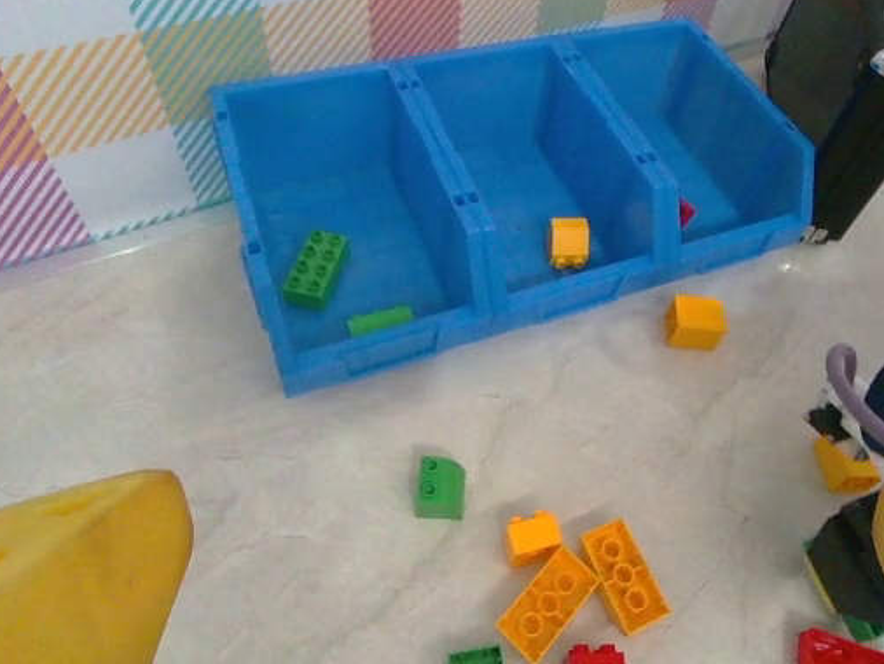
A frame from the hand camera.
If you push the yellow lego at (x=633, y=601) sideways from its left side, as seen from the camera, does it move toward the gripper or away from the gripper?
A: away from the gripper
B: toward the gripper

A

Does dragging the yellow lego at (x=633, y=601) leftward take it away from the middle of the image?
A: yes
B: no

B

